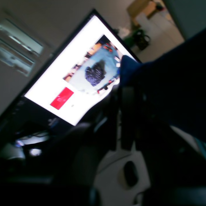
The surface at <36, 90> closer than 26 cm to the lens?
no
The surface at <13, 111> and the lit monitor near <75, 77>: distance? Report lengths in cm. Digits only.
26.3
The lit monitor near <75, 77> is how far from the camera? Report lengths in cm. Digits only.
63.2
